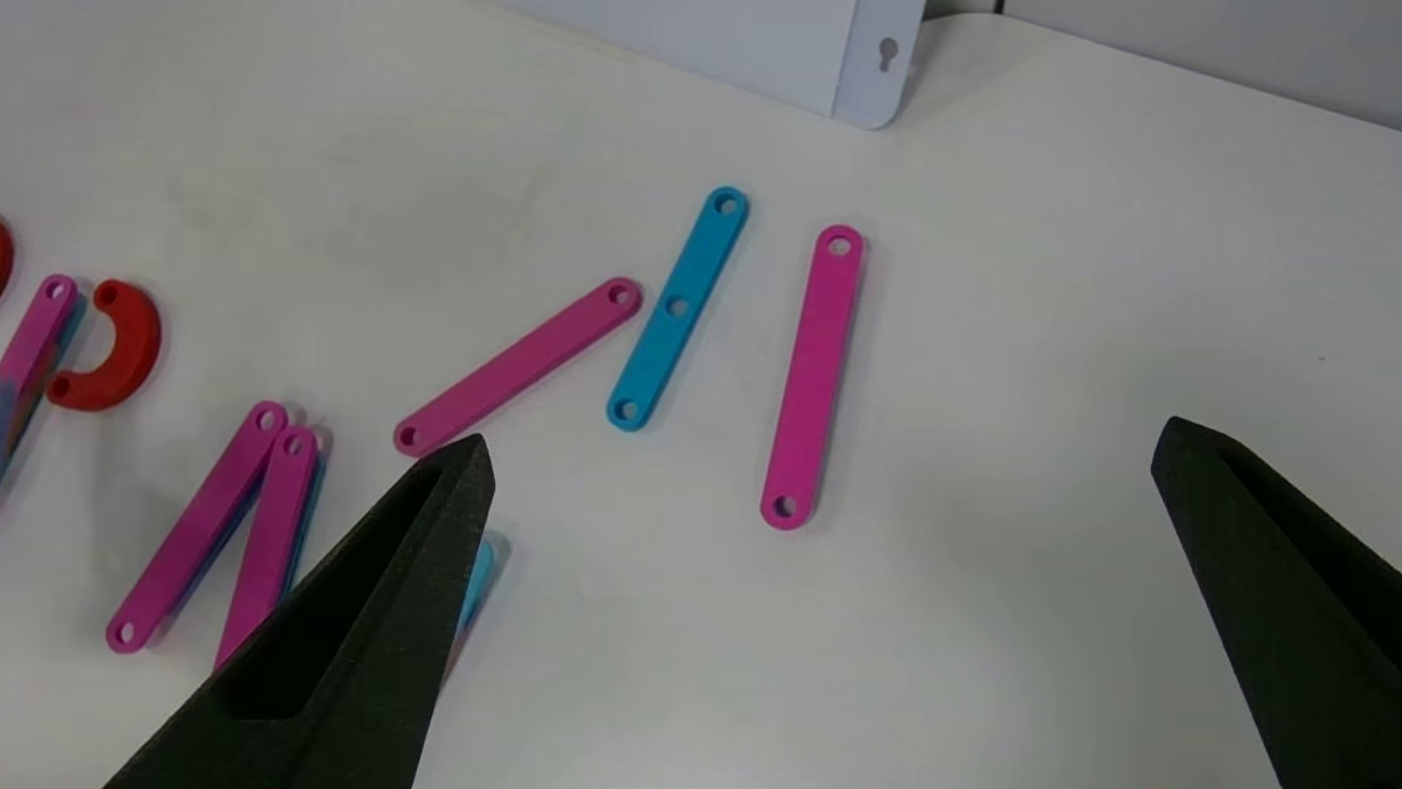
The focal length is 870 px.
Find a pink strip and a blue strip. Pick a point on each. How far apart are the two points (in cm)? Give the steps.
Pink strip: at (607, 307), depth ≈ 38.5 cm
Blue strip: at (641, 383), depth ≈ 37.3 cm
Offset across the image ≈ 3.9 cm
Depth offset = 38.5 - 37.3 = 1.2 cm
Straight-line distance = √(offset across the image² + depth offset²) = √(3.9² + 1.2²) = 4.1 cm
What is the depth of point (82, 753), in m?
0.386
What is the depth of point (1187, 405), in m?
0.344
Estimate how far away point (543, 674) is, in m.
0.361
